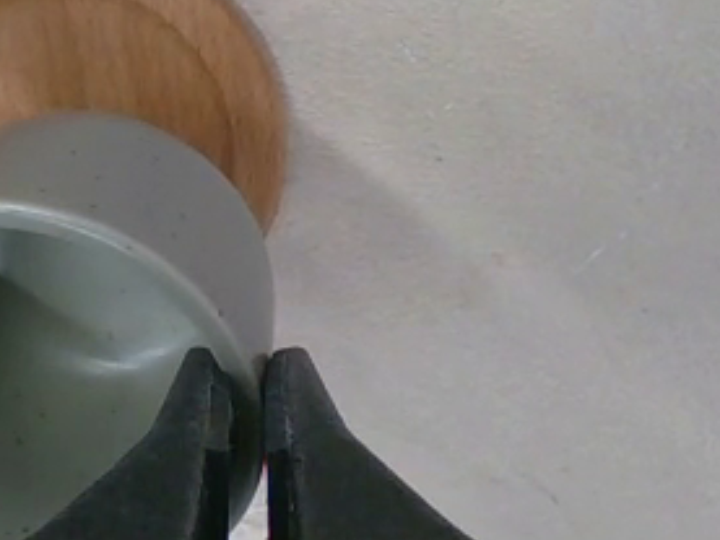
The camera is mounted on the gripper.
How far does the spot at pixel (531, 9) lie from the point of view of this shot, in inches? 9 inches
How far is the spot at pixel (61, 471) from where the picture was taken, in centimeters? 17 centimeters
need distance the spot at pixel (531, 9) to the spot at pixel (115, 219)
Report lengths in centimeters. 12 centimeters
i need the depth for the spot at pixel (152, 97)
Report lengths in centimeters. 21 centimeters
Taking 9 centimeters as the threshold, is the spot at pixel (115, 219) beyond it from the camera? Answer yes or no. Yes
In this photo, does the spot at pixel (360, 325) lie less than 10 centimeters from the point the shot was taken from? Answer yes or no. No
